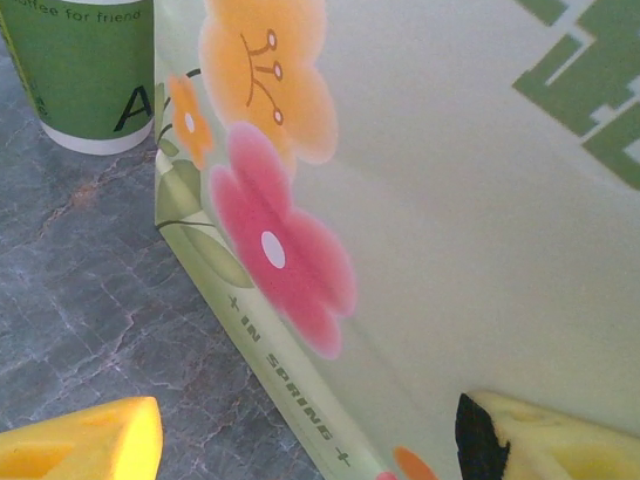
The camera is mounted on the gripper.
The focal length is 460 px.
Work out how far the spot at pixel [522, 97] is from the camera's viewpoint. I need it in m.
0.077

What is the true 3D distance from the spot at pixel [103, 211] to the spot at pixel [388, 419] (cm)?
17.7

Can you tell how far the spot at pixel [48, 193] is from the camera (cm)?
22.4

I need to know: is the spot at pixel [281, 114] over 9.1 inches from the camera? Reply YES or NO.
NO.

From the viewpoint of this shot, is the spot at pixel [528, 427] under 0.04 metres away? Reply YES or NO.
NO.

